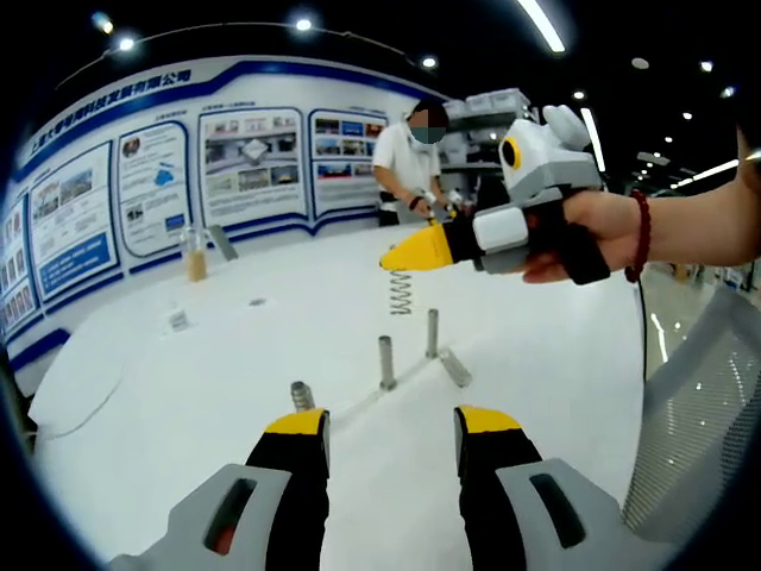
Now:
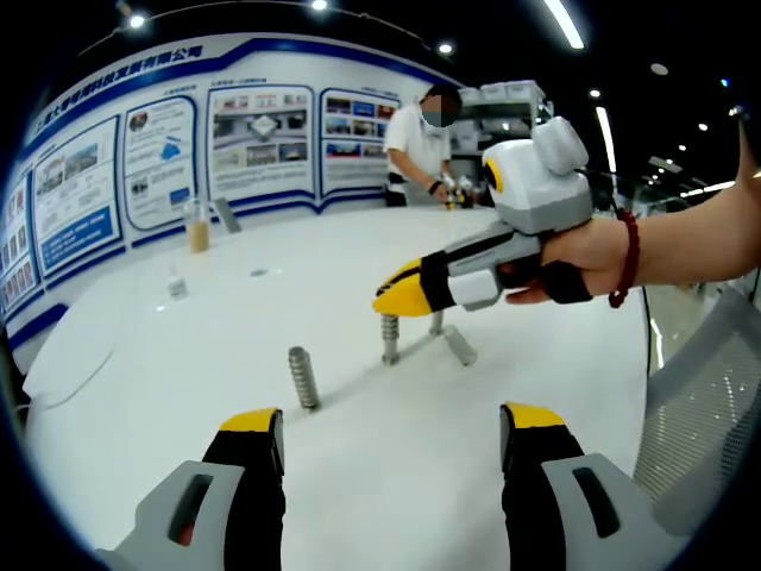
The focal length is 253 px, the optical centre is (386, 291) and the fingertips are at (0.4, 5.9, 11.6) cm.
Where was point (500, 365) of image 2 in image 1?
[494, 384]
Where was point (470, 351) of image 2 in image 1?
[465, 372]
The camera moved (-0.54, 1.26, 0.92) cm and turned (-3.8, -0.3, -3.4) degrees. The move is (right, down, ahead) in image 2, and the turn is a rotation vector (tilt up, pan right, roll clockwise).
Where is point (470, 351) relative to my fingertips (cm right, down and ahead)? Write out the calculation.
Same point in image 1: (465, 372)
Lens distortion: too large to triangulate
Estimated depth ≈ 23.5 cm
Right of the camera ≈ 8.3 cm
Down from the camera ≈ 5.9 cm
From the fingertips = (right, down, depth) − fingertips = (8.3, 5.9, 23.5) − (0.4, 5.9, 11.6) = (7.9, 0.0, 11.9) cm
Between the fingers? no
